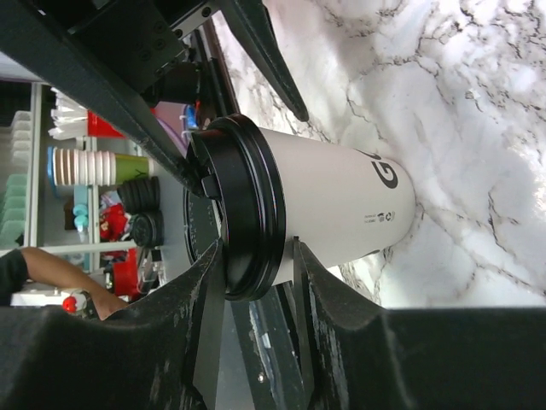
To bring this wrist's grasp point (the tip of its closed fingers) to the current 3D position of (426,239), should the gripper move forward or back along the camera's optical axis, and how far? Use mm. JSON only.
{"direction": "forward", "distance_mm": 46}

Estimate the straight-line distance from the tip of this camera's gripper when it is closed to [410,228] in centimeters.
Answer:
10.5

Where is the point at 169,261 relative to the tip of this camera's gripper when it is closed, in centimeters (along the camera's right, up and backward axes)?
(-23.6, -10.6, -61.5)

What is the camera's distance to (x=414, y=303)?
20.4 cm

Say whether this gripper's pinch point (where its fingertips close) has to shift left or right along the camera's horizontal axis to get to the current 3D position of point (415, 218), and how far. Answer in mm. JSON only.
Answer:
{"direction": "right", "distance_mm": 91}

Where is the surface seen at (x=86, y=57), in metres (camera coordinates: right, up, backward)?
(-0.077, 0.061, -0.136)

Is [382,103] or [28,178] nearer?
[382,103]

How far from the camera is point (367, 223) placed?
0.172 meters

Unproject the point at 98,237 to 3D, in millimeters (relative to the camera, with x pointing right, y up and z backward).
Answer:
(-1069, -183, -2011)

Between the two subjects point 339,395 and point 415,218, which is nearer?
point 339,395

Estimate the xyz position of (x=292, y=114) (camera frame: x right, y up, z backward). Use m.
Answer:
(0.016, 0.086, -0.314)

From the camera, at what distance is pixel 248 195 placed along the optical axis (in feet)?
0.441

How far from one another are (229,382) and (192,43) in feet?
1.730

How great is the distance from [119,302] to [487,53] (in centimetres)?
108.0

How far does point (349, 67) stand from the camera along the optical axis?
0.246m

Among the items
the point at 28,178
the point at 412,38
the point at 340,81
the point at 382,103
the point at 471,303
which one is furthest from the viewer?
the point at 28,178

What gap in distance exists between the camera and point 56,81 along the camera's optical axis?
133mm

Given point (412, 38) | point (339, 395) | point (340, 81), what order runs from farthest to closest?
point (340, 81)
point (412, 38)
point (339, 395)

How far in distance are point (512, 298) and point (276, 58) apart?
0.514 ft

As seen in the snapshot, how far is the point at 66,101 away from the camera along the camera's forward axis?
0.758 meters

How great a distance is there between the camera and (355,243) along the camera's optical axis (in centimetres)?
17.3

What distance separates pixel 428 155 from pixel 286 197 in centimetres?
10.2

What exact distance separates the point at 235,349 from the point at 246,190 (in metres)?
0.373

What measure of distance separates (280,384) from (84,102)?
12.79 inches

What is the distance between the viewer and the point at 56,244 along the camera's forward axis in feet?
6.899

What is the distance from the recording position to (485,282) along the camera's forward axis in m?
0.167

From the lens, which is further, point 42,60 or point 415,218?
point 415,218
